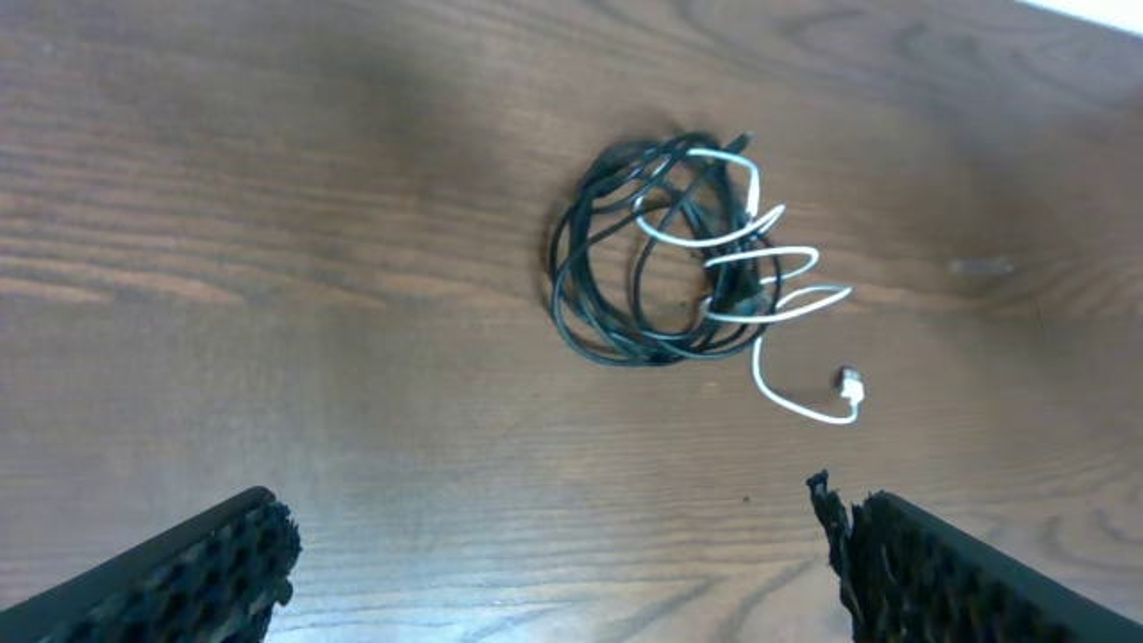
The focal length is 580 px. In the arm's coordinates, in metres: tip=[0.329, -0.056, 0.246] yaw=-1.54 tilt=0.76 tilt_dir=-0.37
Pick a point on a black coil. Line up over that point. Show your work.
Black coil: at (633, 342)
Where the gripper would land: (413, 477)
Gap right in the image ≈ 0.129 m
Gap up in the image ≈ 0.085 m
Image right, in the arm's axes = (cos(yaw), sin(yaw)) = (cos(-1.54), sin(-1.54)) = (0.031, -1.000)
Image up, in the arm's axes = (-sin(yaw), cos(yaw)) = (1.000, 0.031)
Move = gap right × image right + gap up × image up = 0.129 × (0.031, -1.000) + 0.085 × (1.000, 0.031) = (0.089, -0.126) m
Goal = tip + move = (0.329, -0.056) + (0.089, -0.126) = (0.418, -0.182) m
Distance to move = √(0.089² + (-0.126)²) = 0.154 m
Lined up before moving (within 0.02 m)? 0.154 ≥ 0.02, so no
